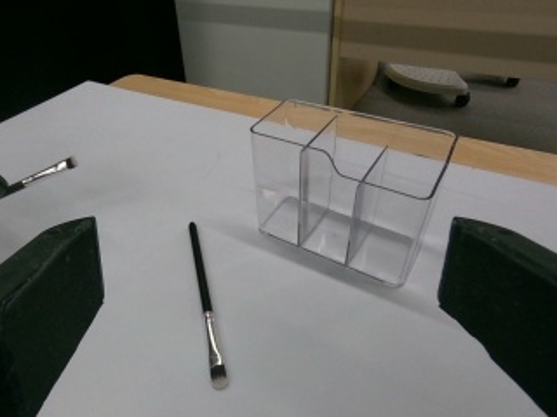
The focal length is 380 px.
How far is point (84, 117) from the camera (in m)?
0.555
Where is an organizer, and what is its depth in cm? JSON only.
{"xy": [350, 165], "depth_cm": 30.9}
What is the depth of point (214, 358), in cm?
24.5
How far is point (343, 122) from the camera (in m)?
0.288
